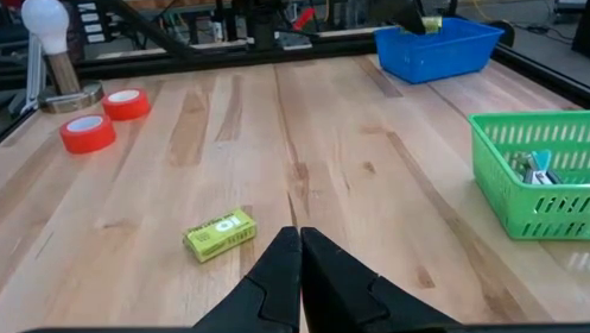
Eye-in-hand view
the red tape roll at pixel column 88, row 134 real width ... 59 mm
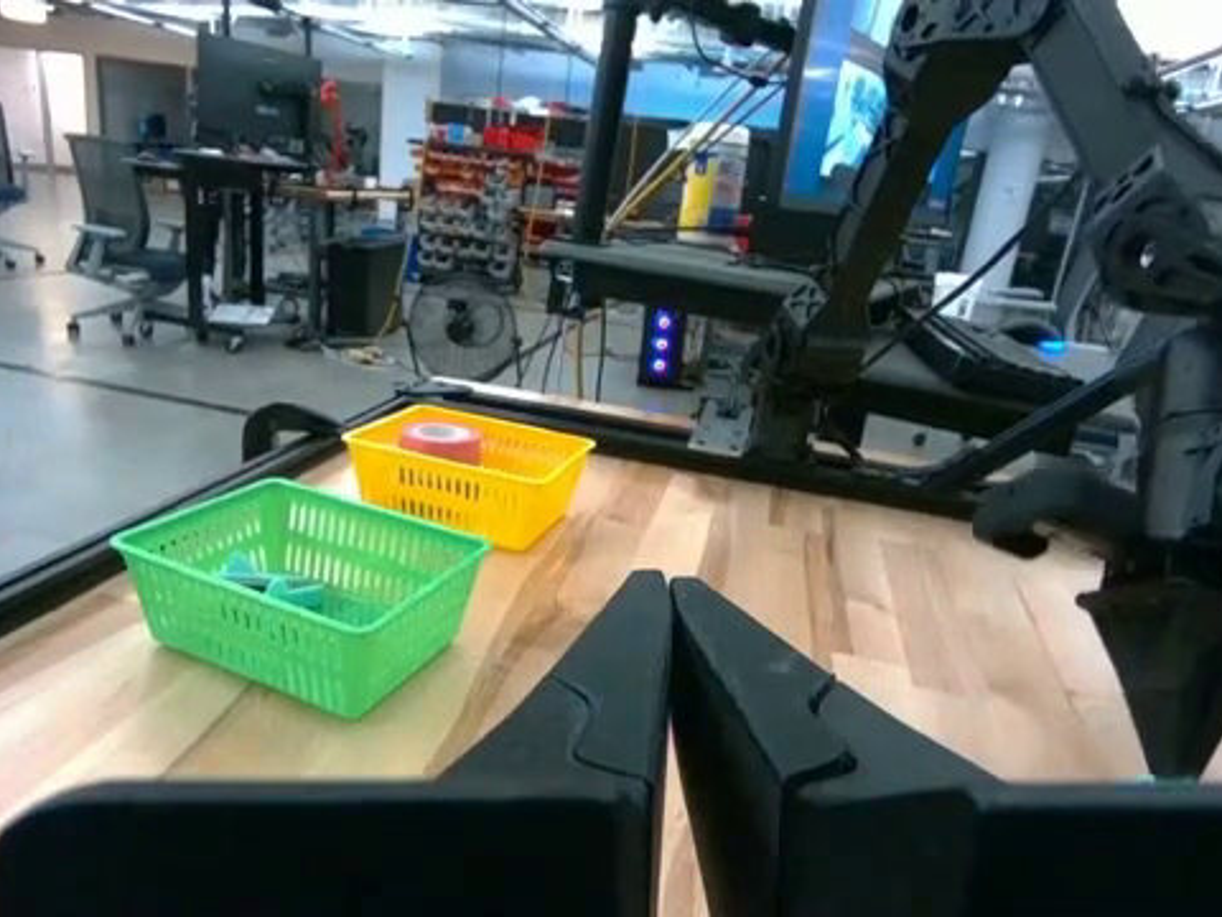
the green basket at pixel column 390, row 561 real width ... 188 mm
